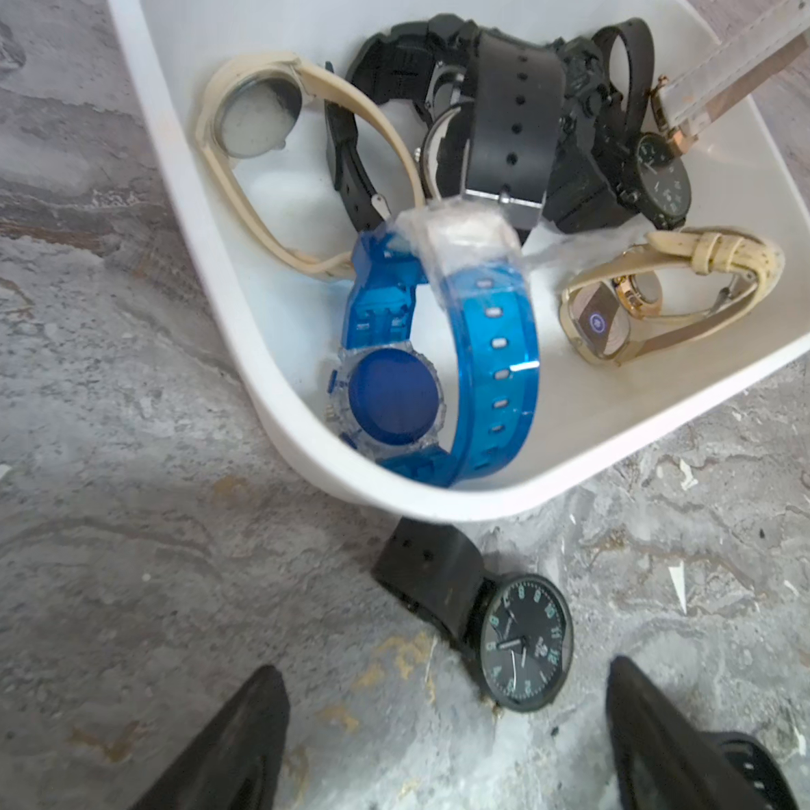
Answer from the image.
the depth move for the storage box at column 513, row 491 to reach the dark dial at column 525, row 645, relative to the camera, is farther
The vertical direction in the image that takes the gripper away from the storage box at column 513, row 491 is down.
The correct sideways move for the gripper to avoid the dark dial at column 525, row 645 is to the left.
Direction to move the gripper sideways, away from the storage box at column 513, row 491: left.
